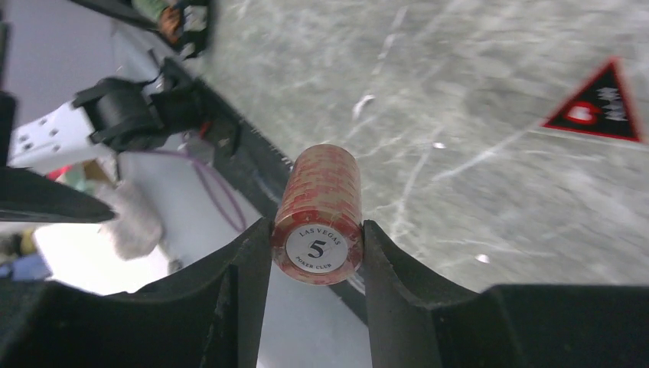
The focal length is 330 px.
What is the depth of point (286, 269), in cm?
14.2
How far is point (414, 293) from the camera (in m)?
0.067
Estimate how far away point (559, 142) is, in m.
0.226
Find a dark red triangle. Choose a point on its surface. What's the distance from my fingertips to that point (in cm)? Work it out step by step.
Where the fingertips would meet: at (317, 224), depth ≈ 14.9 cm
Dark red triangle: at (601, 103), depth ≈ 20.3 cm
Forward = object depth − fingertip depth = 20.3 − 14.9 = 5.4 cm
Right of the fingertips ≈ 17.3 cm
Down from the fingertips ≈ -6.7 cm
Total distance = √(forward² + right² + down²) = √(5.4² + 17.3² + (-6.7)²) = 19.3 cm
